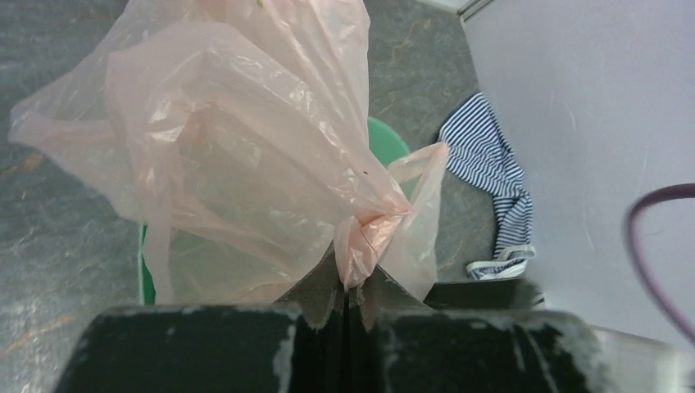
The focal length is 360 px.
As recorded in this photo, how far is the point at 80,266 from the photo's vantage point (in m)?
0.372

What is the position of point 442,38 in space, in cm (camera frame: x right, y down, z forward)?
(21.0, -37.4, 82.6)

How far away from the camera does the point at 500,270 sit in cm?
71.6

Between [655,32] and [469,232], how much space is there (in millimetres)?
483

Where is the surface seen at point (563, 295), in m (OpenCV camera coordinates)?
(0.472, 0.221, 0.789)

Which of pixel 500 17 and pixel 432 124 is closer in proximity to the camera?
pixel 432 124

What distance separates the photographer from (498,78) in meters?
0.866

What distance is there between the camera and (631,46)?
0.650 m

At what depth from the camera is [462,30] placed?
0.878 metres

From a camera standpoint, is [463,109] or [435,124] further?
[463,109]

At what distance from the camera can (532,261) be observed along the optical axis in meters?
0.829

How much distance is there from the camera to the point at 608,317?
71.8cm

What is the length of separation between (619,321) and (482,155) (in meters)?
0.430

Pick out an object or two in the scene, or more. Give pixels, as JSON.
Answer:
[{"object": "pink trash bag", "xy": [238, 139]}]

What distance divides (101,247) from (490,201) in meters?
0.711

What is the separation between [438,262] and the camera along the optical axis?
660mm

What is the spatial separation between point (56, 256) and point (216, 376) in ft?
1.467
